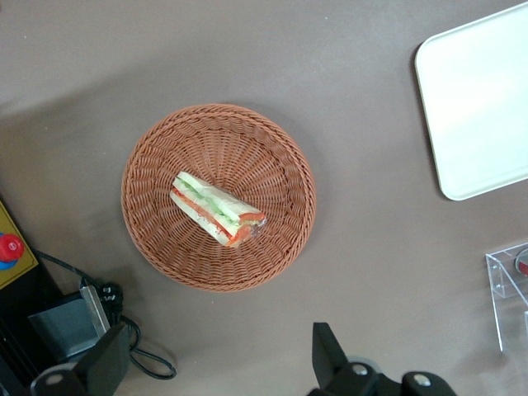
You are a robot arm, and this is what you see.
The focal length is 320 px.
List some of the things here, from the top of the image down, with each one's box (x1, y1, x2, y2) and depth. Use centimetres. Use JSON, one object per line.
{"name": "white tray", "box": [416, 2, 528, 200], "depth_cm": 49.4}
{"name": "brown wicker basket", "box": [121, 104, 316, 292], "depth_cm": 50.3}
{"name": "wrapped sandwich", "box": [170, 172, 266, 248], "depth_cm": 42.5}
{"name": "red emergency stop button", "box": [0, 233, 24, 262], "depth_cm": 48.4}
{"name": "clear acrylic holder", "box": [486, 243, 528, 351], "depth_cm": 58.5}

